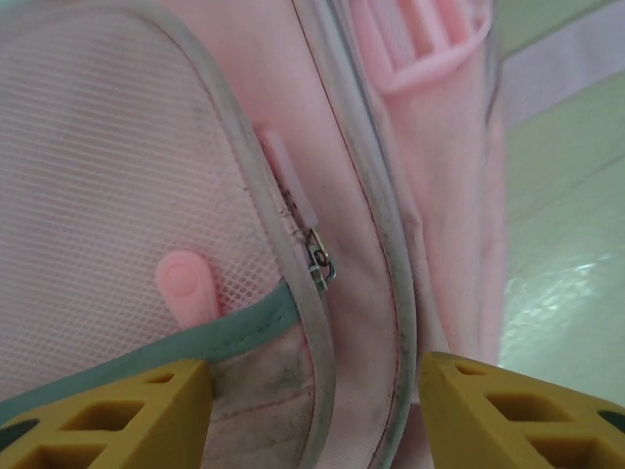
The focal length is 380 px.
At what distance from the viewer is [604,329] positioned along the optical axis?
15.7cm

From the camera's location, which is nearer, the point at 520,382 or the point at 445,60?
the point at 520,382

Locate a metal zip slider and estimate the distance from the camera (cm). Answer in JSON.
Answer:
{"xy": [319, 265], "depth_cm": 9.5}

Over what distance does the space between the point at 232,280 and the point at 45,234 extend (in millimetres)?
46

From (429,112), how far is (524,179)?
6.0 cm

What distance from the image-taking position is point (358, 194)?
10.5 centimetres

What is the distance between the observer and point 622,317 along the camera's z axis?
15.6cm

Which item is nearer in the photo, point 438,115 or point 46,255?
point 46,255

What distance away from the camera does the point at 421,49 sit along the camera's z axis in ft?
0.40

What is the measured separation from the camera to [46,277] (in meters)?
0.09

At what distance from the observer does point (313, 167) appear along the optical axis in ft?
0.34

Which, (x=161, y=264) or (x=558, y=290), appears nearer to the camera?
(x=161, y=264)

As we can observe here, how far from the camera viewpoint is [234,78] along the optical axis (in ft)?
0.35

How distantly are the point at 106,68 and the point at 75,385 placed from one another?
74 millimetres

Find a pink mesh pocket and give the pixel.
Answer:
(99,176)

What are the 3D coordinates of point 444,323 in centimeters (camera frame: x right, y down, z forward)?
(4.6, 3.0, 12.9)

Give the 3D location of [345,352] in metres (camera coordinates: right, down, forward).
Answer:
(0.010, 0.033, 0.108)

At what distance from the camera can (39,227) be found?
9.0cm

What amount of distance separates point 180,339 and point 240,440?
0.03m
